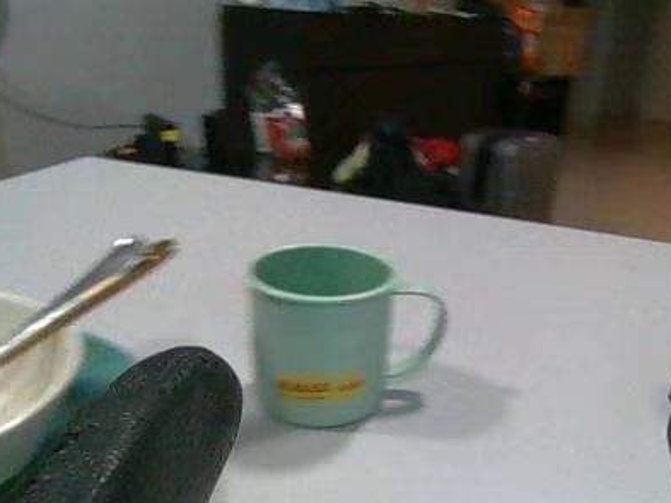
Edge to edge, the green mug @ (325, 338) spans 11.0cm.
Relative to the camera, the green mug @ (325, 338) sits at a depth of 35.0cm.
